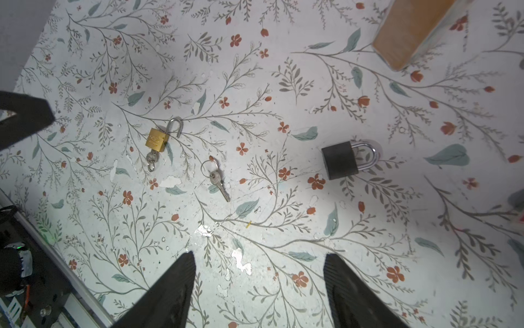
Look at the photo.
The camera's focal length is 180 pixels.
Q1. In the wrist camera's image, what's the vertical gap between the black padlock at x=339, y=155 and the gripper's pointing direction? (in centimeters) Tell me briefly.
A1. It's 0.8 cm up.

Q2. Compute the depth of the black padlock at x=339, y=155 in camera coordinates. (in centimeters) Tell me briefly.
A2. Estimated at 18.4 cm.

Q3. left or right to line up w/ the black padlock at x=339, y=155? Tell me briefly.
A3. The answer is right.

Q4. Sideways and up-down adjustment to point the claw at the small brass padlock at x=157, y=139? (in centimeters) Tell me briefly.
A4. Move 13.5 cm to the left and 0.0 cm up.

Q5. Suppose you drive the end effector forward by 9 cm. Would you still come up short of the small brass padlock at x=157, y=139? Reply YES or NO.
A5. YES

